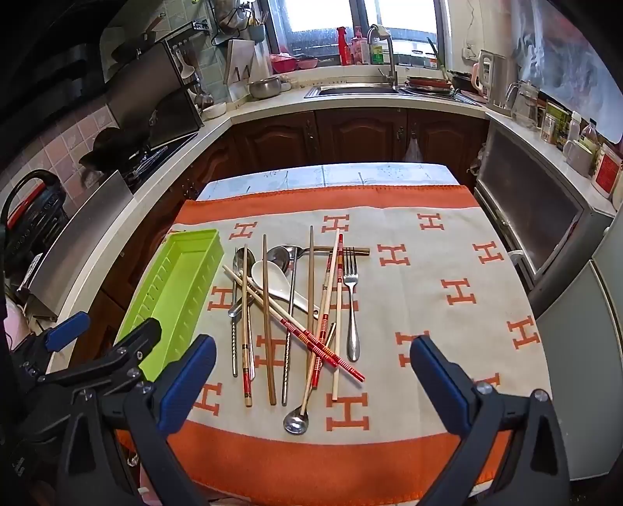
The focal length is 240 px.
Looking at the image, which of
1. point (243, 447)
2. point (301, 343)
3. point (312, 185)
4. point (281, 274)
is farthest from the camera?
point (312, 185)

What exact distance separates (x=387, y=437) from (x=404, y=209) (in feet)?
1.22

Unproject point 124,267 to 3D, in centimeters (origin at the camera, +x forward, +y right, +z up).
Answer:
(40.8, -41.7, 0.2)

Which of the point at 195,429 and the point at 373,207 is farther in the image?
the point at 373,207

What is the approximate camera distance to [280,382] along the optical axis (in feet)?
0.83

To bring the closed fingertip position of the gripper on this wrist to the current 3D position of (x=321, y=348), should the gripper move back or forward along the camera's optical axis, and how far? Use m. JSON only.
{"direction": "forward", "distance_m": 0.127}

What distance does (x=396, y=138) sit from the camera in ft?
2.70

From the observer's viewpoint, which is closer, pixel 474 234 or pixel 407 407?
pixel 407 407

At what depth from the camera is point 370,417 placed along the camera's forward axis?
0.697ft

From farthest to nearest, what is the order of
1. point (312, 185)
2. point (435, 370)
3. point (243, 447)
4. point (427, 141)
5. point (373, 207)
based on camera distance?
point (427, 141) > point (312, 185) > point (373, 207) > point (243, 447) > point (435, 370)

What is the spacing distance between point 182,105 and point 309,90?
2.077ft

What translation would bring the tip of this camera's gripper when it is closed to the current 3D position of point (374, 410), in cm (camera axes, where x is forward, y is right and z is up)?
(8.8, 6.5, -11.6)

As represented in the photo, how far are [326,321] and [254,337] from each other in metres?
0.10

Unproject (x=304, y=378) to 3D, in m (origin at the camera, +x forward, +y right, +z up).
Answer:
(0.252, -0.009, -0.126)

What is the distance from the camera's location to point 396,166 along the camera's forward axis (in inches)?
21.07

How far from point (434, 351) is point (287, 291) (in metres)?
0.26

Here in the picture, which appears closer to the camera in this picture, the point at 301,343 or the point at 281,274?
the point at 301,343

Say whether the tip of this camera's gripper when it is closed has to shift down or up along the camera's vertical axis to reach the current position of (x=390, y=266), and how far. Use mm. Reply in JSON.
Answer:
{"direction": "up", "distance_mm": 39}

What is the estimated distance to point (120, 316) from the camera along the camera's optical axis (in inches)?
15.35

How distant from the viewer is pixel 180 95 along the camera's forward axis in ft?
2.04

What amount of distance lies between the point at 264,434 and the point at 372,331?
179 mm

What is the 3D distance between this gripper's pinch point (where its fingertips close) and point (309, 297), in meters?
0.18

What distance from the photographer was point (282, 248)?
0.35 metres

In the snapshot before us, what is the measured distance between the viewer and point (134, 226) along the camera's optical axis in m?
0.42

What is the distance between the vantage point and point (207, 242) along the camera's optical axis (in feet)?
1.31

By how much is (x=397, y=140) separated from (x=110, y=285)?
105.9cm

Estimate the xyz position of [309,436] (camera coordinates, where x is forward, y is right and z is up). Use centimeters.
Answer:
(20.7, -0.3, -17.9)
